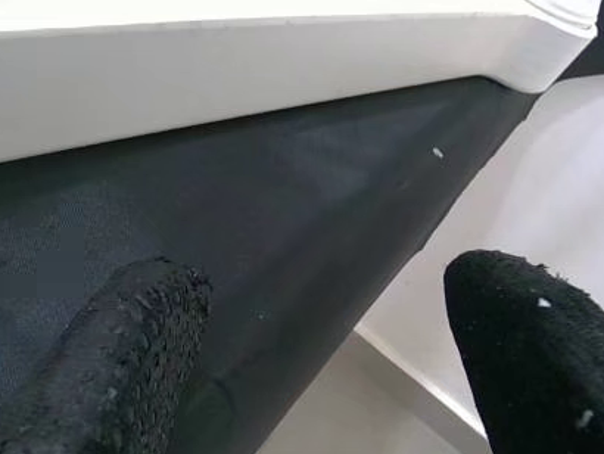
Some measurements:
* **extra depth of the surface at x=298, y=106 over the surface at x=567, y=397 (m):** 0.141
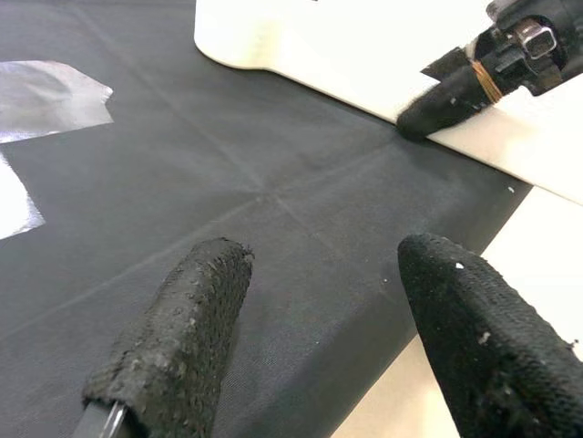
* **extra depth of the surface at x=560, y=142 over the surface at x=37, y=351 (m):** 0.126
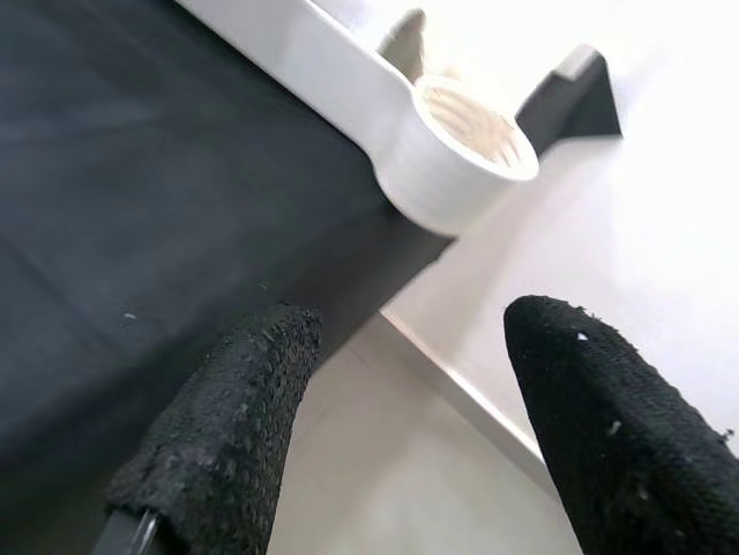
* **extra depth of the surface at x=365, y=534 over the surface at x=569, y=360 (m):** 0.707
